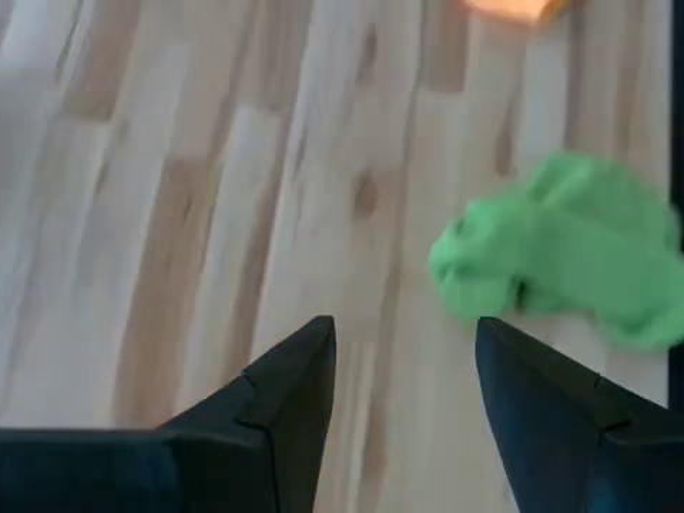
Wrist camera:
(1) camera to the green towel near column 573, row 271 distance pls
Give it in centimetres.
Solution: 30.8 centimetres
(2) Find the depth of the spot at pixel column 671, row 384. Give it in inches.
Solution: 13.3 inches
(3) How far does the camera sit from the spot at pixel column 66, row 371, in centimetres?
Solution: 32.3 centimetres
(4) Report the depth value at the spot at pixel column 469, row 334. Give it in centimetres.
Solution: 34.0 centimetres
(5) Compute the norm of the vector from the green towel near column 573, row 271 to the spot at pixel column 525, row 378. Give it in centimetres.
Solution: 26.5 centimetres
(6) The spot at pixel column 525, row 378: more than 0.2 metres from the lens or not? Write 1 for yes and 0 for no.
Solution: 0
